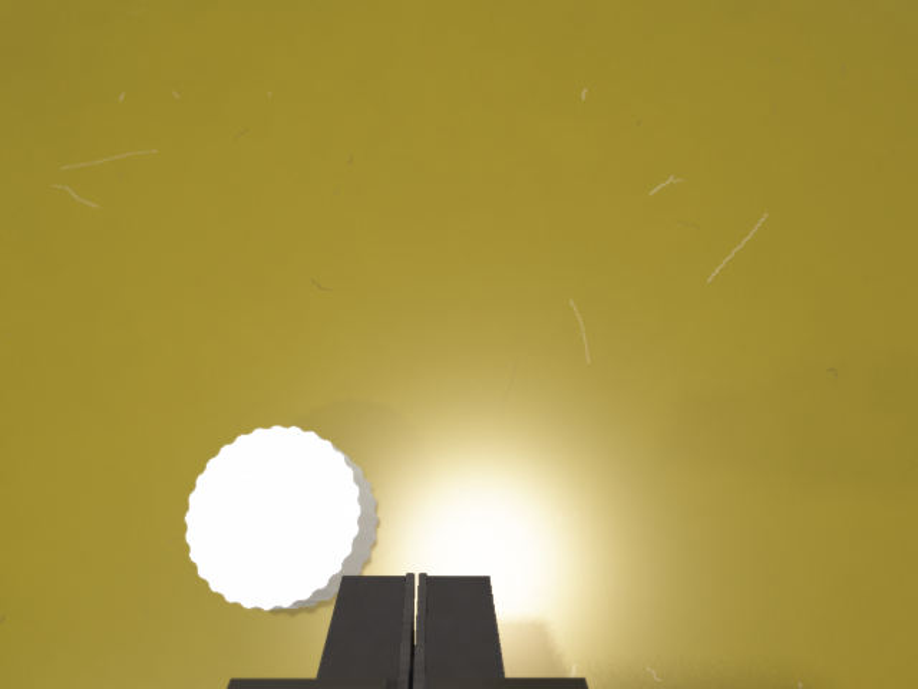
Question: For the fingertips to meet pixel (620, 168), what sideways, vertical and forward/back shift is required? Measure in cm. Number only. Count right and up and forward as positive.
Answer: (+8.0, +10.0, +16.4)

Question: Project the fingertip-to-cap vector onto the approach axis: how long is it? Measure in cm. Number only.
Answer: 8.5

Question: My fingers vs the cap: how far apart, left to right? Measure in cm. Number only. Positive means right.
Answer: -4.7

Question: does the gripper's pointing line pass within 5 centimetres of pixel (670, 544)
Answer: no

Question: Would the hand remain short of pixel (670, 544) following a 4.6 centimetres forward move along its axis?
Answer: yes

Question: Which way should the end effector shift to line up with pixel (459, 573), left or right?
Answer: right

